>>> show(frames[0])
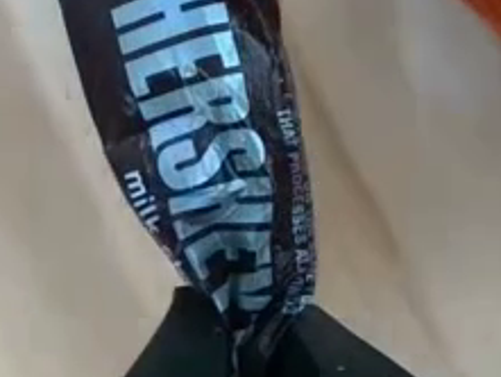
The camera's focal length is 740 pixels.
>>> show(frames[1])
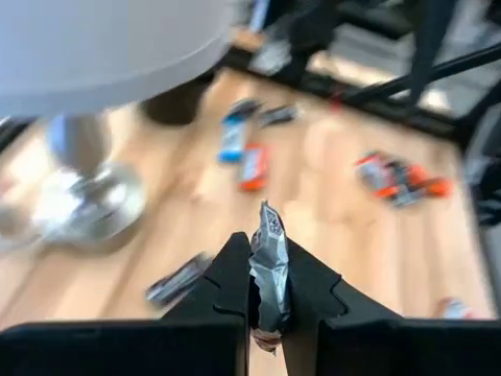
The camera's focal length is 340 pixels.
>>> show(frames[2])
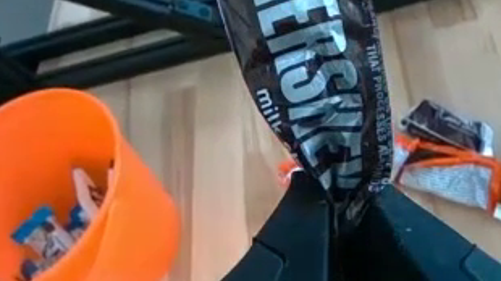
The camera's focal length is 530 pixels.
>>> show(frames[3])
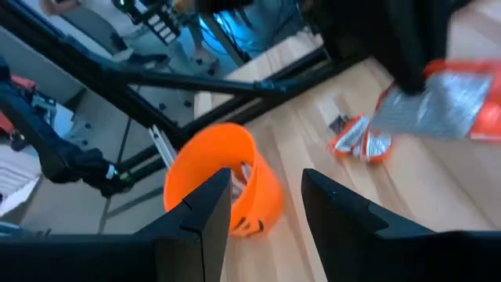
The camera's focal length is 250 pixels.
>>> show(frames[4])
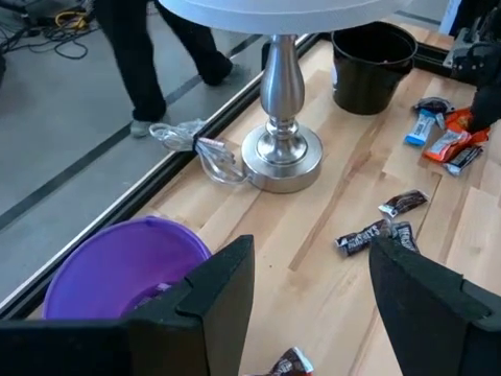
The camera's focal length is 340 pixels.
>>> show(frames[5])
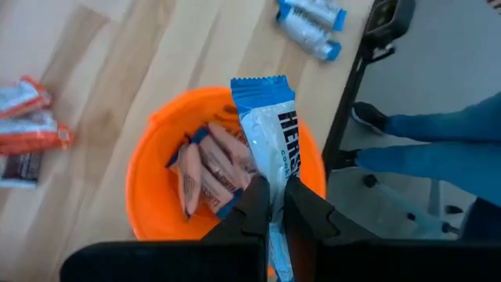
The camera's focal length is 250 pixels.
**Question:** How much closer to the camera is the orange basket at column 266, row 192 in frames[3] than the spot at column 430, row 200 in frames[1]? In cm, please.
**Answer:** 27.0 centimeters

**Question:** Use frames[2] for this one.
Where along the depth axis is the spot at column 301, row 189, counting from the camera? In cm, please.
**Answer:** ~9.8 centimeters

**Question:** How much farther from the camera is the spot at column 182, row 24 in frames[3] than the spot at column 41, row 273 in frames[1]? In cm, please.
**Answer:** 115.1 centimeters

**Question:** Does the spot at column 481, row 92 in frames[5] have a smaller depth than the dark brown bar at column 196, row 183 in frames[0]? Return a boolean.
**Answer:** false

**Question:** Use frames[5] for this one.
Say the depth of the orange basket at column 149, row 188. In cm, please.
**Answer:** ~19.3 centimeters

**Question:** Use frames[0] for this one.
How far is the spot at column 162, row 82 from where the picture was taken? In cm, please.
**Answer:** ~9.0 centimeters

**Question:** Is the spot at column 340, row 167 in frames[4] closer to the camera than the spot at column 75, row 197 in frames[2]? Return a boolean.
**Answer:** false

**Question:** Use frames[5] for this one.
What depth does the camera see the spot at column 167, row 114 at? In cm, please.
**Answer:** ~17.2 centimeters

